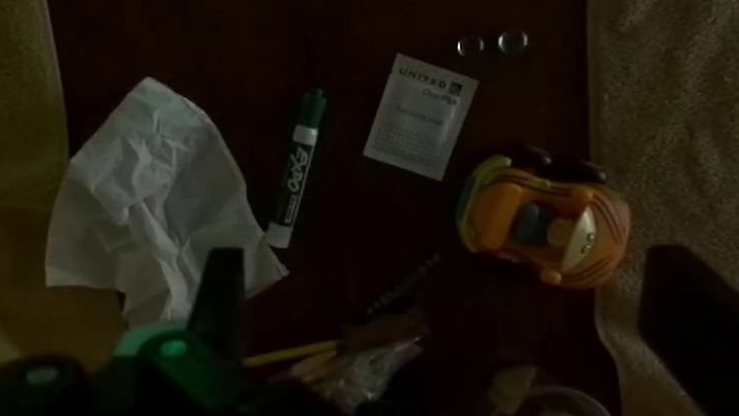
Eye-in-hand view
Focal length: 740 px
Can you estimate how wide the orange toy car actually is? Round it.
3 inches
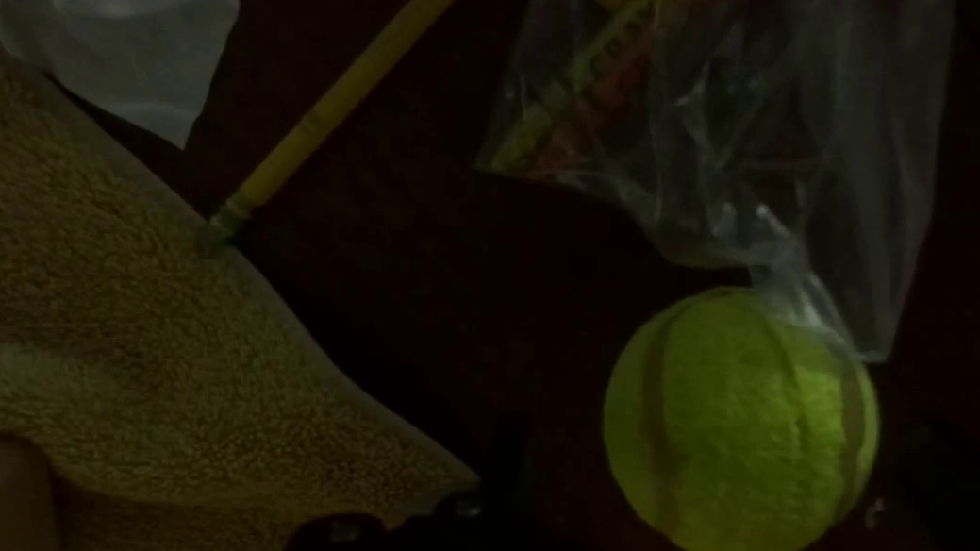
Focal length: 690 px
Can you estimate how wide the tennis ball actually is? Round it.
2 inches
